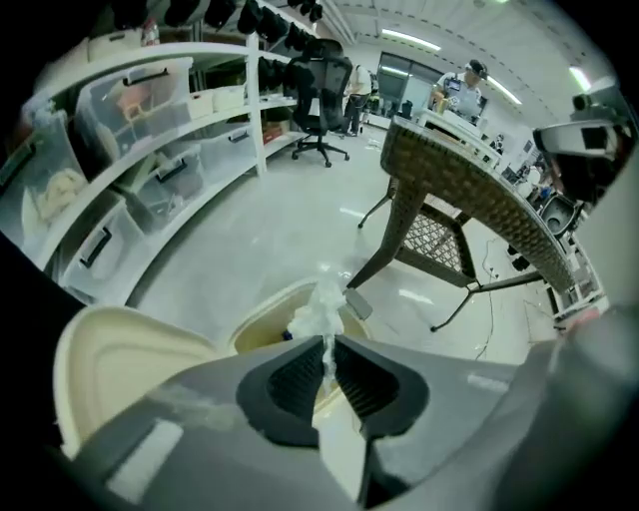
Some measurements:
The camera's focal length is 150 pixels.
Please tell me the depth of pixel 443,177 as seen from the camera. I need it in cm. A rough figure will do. Maybe 15 cm.
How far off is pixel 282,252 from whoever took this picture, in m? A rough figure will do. Estimated at 0.79 m.
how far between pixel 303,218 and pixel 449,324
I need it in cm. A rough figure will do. About 109 cm apart.
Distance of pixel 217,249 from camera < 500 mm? No
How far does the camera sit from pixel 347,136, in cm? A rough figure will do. The depth is 229 cm.
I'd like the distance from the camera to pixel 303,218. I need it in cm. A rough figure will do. The camera is 95 cm from pixel 303,218.
